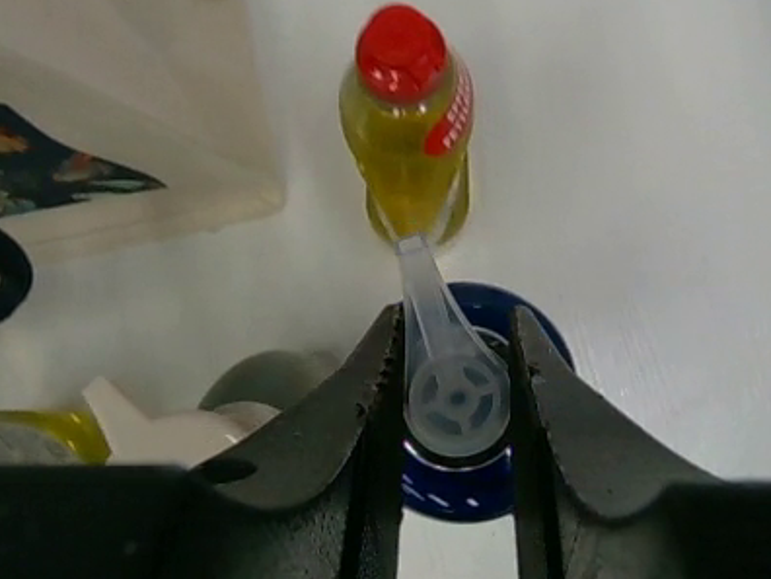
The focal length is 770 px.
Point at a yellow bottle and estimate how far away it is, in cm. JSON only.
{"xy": [407, 92], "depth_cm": 25.2}
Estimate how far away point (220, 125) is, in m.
0.39
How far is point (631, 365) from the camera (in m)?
0.42
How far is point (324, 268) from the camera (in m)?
0.43
